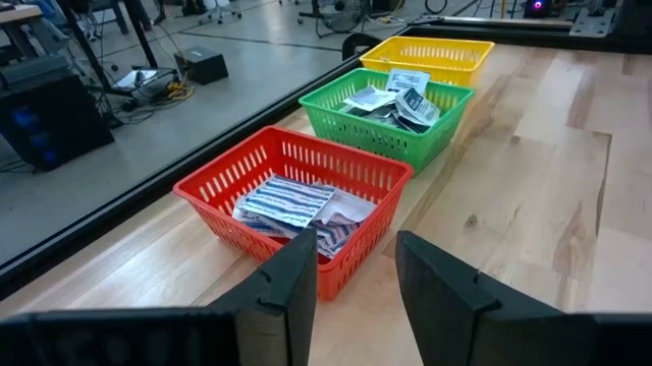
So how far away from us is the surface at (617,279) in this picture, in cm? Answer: 22.2 centimeters.
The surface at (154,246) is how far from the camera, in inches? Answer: 11.3 inches.
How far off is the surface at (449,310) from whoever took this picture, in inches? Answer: 2.7 inches.
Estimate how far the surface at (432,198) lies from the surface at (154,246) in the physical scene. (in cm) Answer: 25.2 centimeters.
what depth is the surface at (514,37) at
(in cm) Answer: 60.7 centimeters.
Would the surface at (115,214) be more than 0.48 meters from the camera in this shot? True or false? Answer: False.
